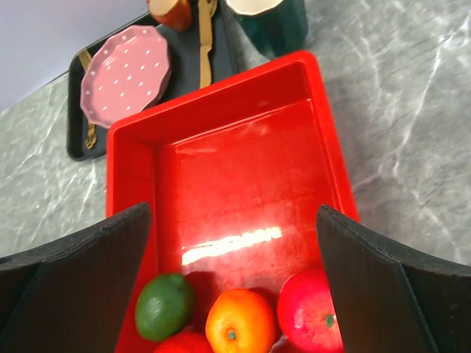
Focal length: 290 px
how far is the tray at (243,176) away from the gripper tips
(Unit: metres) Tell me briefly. Something like 0.238 m.
